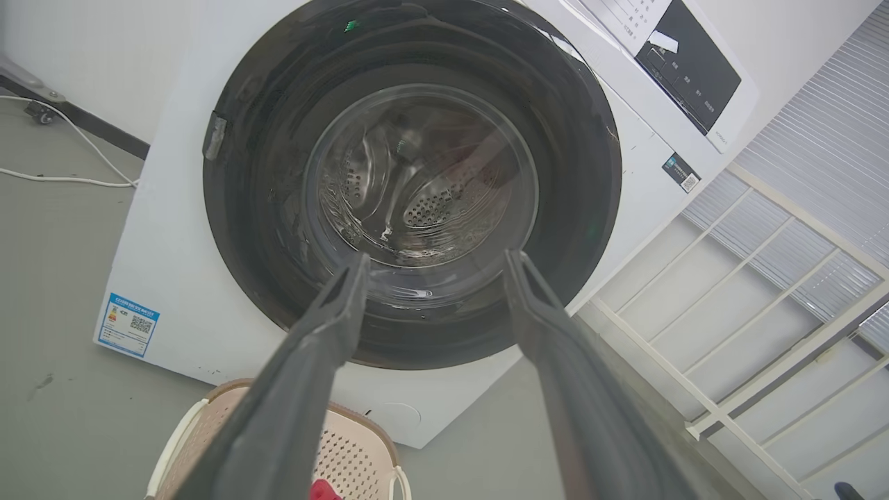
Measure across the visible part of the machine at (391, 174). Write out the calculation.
Actual size ≈ 62.0 cm
Opposite edges: (167, 104), (636, 251)
Size in pixels = √((636 − 167)² + (251 − 104)²) = 491 px
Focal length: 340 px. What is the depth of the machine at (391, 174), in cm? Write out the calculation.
Distance = focal length × actual size ÷ size in pixels = 340 × 62.0 ÷ 491 = 42.9 cm
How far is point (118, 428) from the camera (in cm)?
45.9
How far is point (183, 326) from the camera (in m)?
0.493
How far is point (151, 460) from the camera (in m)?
0.452
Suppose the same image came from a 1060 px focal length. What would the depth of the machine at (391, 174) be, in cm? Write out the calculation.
Distance = focal length × actual size ÷ size in pixels = 1060 × 62.0 ÷ 491 = 133.8 cm
